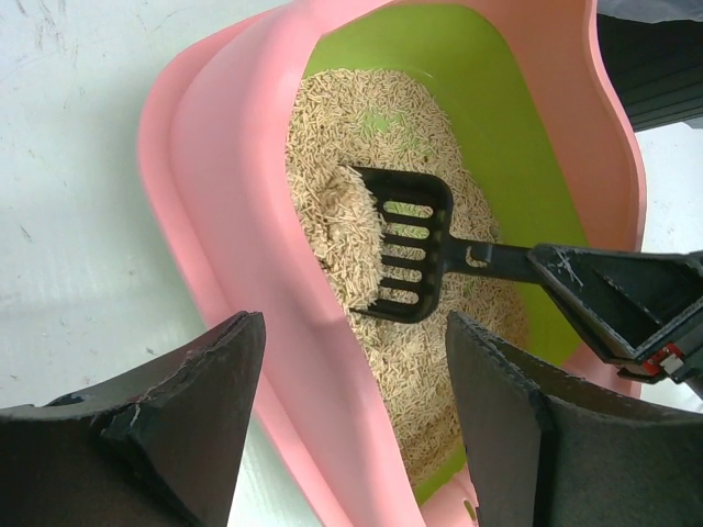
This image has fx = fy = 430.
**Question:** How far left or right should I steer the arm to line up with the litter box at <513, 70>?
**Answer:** 111 millimeters to the right

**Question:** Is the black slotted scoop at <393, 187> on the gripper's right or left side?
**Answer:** Right

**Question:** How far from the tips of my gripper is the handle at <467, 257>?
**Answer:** 154 millimeters

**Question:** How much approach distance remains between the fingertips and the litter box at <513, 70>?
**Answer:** 219 millimeters

